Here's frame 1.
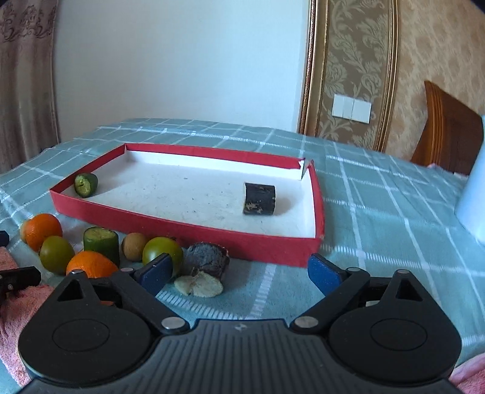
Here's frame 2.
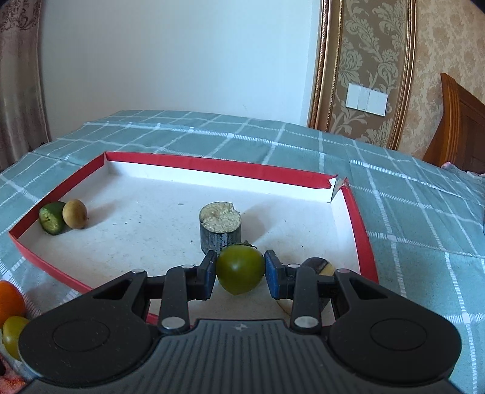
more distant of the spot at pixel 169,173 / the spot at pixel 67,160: spot at pixel 67,160
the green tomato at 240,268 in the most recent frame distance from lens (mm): 126
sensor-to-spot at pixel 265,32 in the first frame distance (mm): 711
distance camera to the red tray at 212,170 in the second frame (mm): 267
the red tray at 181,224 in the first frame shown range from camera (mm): 182
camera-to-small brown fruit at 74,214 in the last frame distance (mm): 181
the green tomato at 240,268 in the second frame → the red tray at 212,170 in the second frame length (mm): 163
